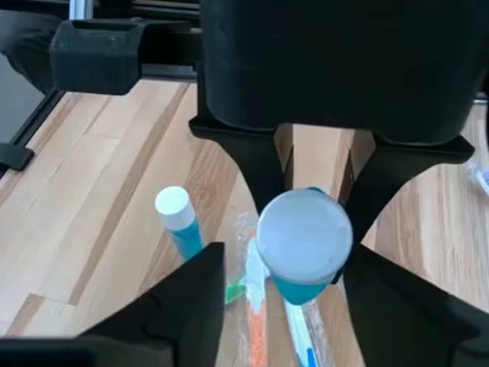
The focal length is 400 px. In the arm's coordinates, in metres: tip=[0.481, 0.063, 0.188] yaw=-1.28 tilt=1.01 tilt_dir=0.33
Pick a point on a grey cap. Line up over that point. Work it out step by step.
Grey cap: at (305, 234)
Going straight down, the gripper lands at: (286, 258)
Error right in the image ≈ 0.004 m
Error up in the image ≈ -0.002 m
Image right, in the arm's axes = (cos(yaw), sin(yaw)) = (cos(-1.28), sin(-1.28)) = (0.287, -0.958)
Image up, in the arm's axes = (-sin(yaw), cos(yaw)) = (0.958, 0.287)
Move = error right × image right + error up × image up = 0.004 × (0.287, -0.958) + (-0.002) × (0.958, 0.287) = (-0.001, -0.004) m
Goal = tip + move = (0.481, 0.063) + (-0.001, -0.004) = (0.480, 0.059) m
Distance to move = √((-0.001)² + (-0.004)²) = 0.004 m
Already lined up (within 0.02 m)? 0.004 < 0.02, so yes
